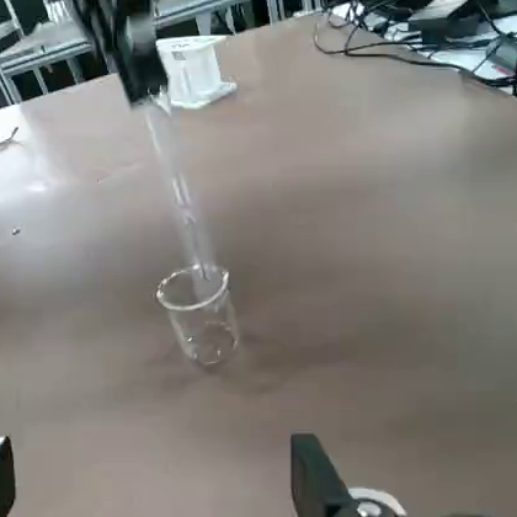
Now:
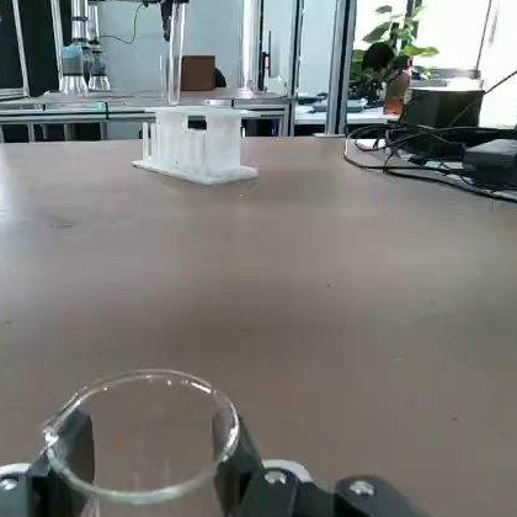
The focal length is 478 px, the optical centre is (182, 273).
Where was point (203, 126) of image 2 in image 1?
[183, 58]
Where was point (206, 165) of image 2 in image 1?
[192, 92]
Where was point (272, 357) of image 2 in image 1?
[235, 239]
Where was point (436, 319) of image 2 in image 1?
[335, 193]
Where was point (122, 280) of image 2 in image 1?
[146, 211]
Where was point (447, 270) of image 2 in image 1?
[357, 152]
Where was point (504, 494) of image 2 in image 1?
[331, 279]
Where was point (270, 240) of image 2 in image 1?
[241, 155]
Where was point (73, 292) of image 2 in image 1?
[119, 226]
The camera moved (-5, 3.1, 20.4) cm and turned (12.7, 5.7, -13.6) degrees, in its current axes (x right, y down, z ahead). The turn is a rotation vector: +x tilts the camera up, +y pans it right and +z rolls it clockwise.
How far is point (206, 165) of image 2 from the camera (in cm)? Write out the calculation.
Same point in image 1: (192, 92)
Lens distortion: small
With the camera's turn undone = (192, 92) rotated by (-12.7, -5.7, 13.6) degrees = (173, 206)
Shift in y = 206 - 165 = 41 px
Pixels from centre = 206 - 273 = -67 px
Depth = (focal length × move down - pixels from centre × move ahead) / shift = (478 × 3.1 - (-67) × 20.4) / 41 = (1481.8 - (-1366.8)) / 41 = 2848.6 / 41 = 69.5 cm
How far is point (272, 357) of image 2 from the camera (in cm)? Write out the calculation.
Same point in image 1: (235, 239)
Lens distortion: small
With the camera's turn undone = (235, 239) rotated by (-12.7, -5.7, 13.6) degrees = (182, 352)
Shift in x = 182 - 272 = -90 px
Pixels from centre = 182 - 182 = 0 px
Depth = (focal length × move right - pixels from centre × move ahead) / shift = (478 × (-5) - 0 × 20.4) / (-90) = (-2390 - 0) / (-90) = -2390 / (-90) = 26.6 cm
